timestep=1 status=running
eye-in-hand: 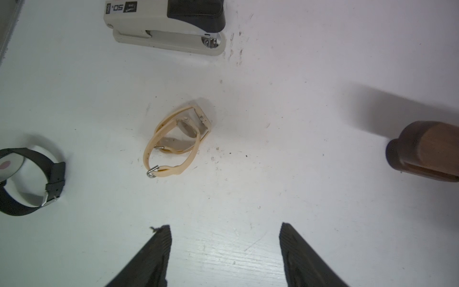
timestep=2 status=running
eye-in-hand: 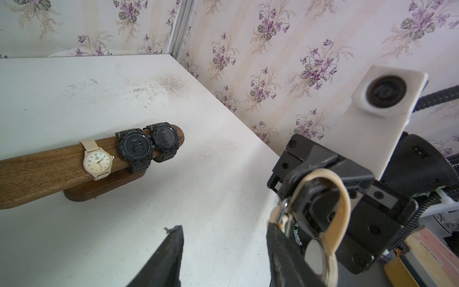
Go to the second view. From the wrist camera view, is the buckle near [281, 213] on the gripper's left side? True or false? False
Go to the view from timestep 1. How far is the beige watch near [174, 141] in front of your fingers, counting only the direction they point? 13.6 centimetres
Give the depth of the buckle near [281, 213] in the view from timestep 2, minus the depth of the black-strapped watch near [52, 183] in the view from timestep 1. -9.3 centimetres
